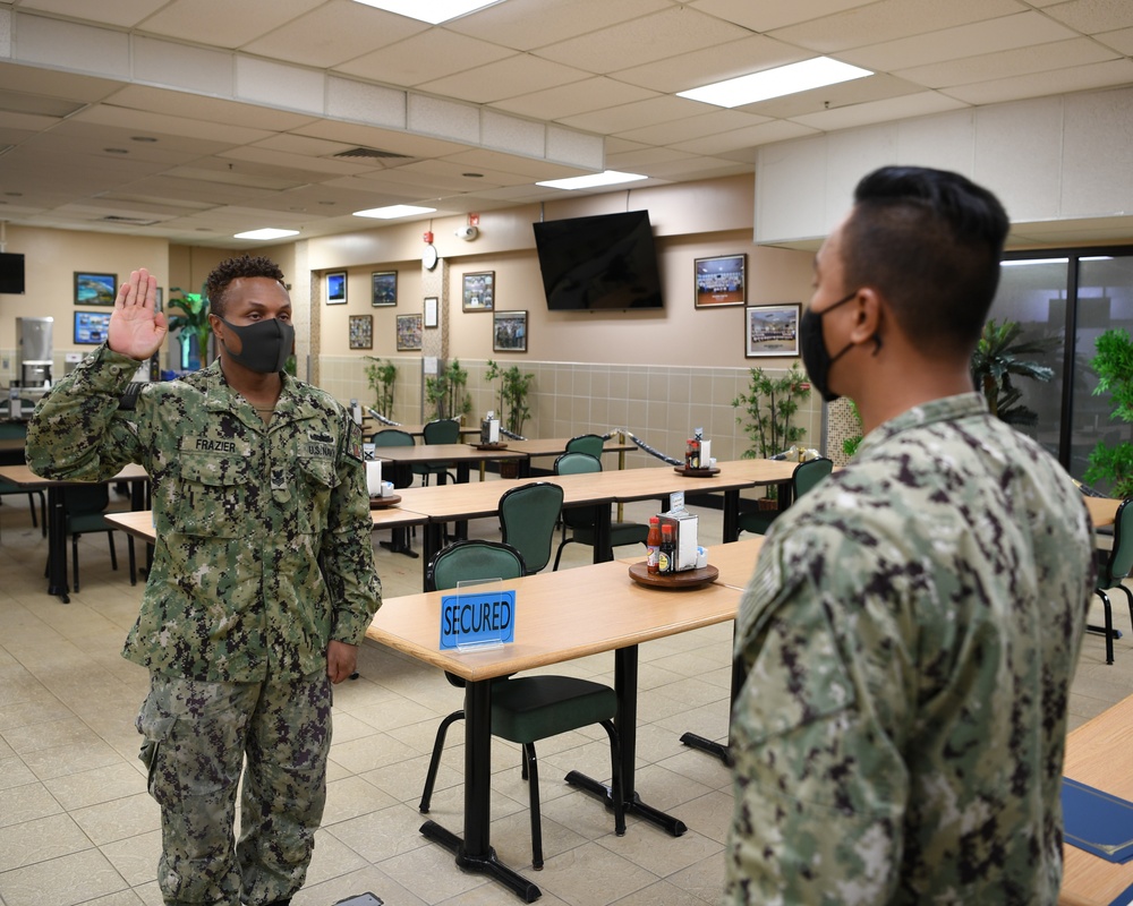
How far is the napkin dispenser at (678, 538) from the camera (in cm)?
367.0
